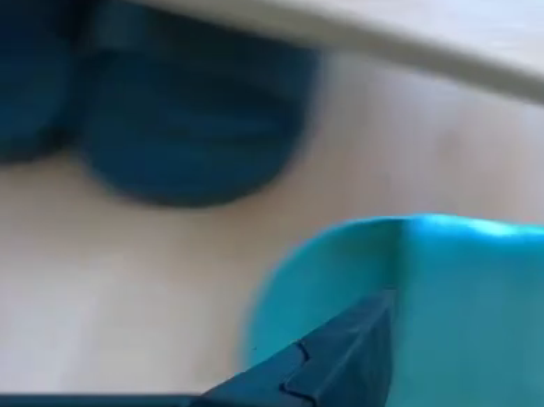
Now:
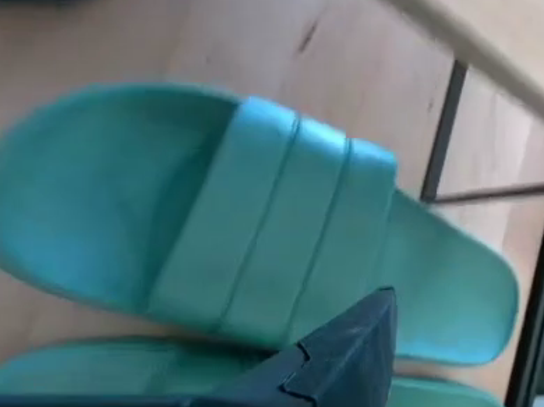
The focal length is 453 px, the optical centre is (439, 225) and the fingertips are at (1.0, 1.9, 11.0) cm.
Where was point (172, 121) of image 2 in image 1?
[361, 252]
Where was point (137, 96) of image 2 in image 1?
[331, 240]
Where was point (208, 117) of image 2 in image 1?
[385, 241]
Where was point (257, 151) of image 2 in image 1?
[435, 259]
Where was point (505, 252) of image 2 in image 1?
out of view
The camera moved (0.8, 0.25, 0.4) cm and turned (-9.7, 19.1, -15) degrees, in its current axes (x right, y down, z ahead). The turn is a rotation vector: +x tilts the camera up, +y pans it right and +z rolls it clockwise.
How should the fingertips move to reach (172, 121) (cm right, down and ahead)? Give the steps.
In image 1: (361, 252)
Lens distortion: small, but there's too little parallax to triangulate reliably
Depth ≈ 17.7 cm
Right of the camera ≈ -10.6 cm
Down from the camera ≈ -4.1 cm
Offset = (right, down, depth) - fingertips = (-10.6, -4.1, 17.7) - (1.0, 1.9, 11.0) = (-11.6, -6.0, 6.7) cm
Between the fingers? no
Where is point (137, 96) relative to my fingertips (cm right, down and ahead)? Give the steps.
In image 1: (331, 240)
Lens distortion: small, but there's too little parallax to triangulate reliably
Depth ≈ 16.7 cm
Right of the camera ≈ -11.3 cm
Down from the camera ≈ -4.8 cm
Offset = (right, down, depth) - fingertips = (-11.3, -4.8, 16.7) - (1.0, 1.9, 11.0) = (-12.3, -6.7, 5.7) cm
Between the fingers? no
